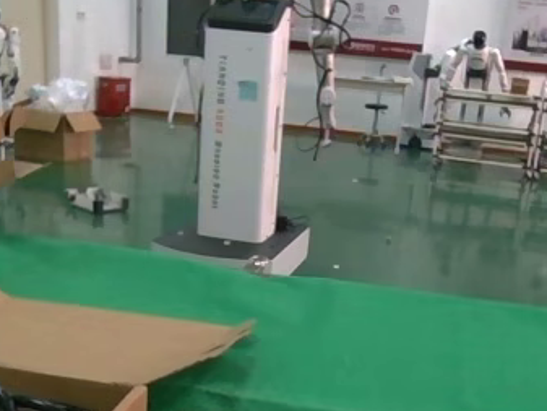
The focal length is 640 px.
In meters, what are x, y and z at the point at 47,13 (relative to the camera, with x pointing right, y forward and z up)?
(-2.315, 7.019, 1.969)

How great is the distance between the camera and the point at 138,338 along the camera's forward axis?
1.921 ft

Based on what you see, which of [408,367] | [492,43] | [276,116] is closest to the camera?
[408,367]

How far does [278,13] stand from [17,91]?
493.5cm

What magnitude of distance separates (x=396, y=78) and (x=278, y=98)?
461.6 cm

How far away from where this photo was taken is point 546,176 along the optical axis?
20.467ft

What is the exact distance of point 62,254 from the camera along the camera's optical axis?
84.1cm

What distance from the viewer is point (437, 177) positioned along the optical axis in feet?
18.99

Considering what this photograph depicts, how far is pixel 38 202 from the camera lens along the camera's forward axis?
425.2cm

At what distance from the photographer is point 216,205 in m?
2.68

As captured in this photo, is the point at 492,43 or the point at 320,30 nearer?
the point at 320,30

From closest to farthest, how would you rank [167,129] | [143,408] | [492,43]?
[143,408] → [492,43] → [167,129]

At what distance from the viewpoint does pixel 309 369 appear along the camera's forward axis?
0.57m

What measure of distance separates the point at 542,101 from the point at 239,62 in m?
4.64

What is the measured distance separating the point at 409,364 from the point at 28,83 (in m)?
6.96

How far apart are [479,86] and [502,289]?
388.8 cm

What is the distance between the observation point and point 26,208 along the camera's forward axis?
13.483 feet

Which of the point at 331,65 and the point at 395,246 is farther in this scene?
the point at 395,246

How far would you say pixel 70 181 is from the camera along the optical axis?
486.0 centimetres

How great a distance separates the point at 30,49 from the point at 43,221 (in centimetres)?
359.9

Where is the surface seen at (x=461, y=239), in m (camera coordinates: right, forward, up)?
(1.208, 3.983, -0.218)

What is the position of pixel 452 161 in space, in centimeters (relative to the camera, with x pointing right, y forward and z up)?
(186.5, 654.7, 45.6)

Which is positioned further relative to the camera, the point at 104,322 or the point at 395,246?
the point at 395,246
